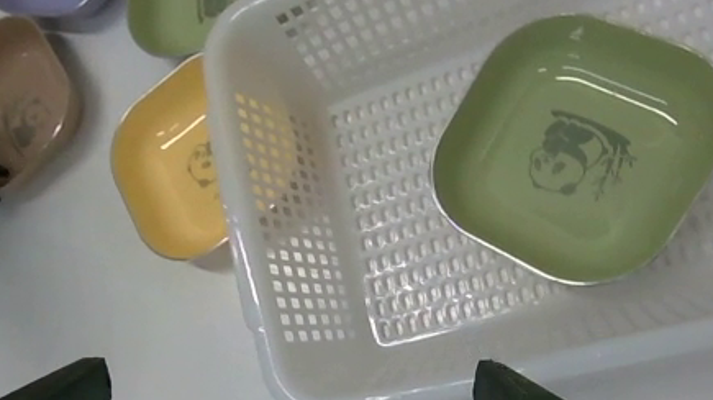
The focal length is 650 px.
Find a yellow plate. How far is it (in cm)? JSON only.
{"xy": [164, 174], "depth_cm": 52.9}
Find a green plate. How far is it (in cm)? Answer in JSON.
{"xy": [584, 141], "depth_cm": 38.5}
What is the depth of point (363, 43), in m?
0.43
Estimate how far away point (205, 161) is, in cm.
51.6
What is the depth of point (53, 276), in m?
0.57
